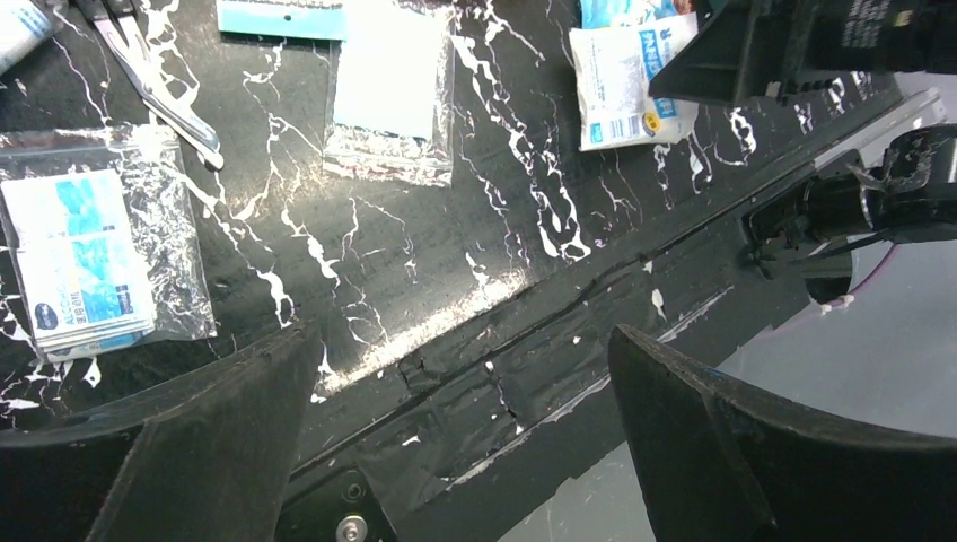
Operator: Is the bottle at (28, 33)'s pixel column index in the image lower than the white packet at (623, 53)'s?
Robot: yes
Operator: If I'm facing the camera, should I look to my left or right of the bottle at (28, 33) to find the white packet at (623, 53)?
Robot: left
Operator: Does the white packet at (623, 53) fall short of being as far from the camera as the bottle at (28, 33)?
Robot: no
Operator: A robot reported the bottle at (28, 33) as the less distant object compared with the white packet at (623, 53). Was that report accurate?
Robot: yes
